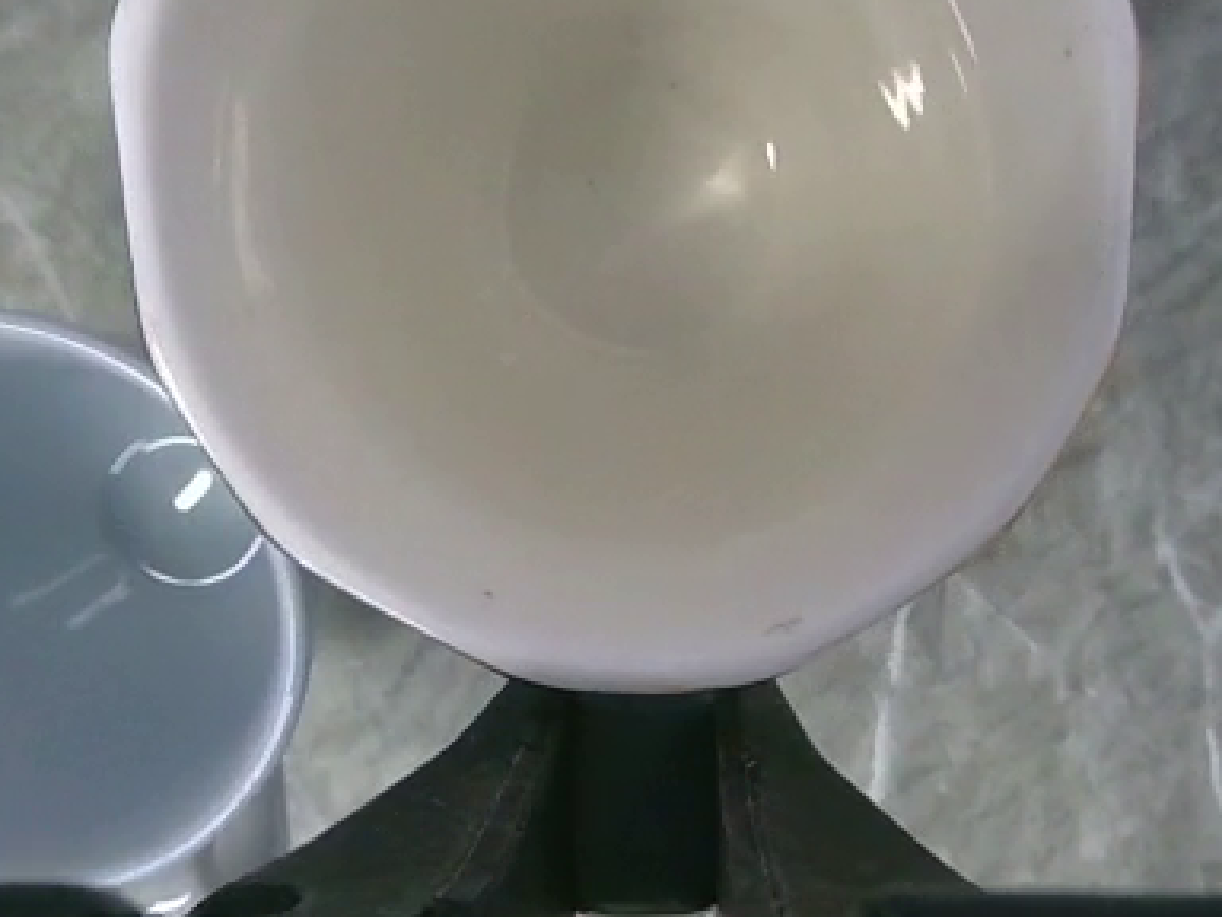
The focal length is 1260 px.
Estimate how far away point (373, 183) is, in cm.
10.4
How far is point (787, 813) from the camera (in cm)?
9.2
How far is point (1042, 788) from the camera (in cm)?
28.8
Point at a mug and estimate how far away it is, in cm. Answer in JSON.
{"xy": [638, 176], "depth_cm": 11.5}
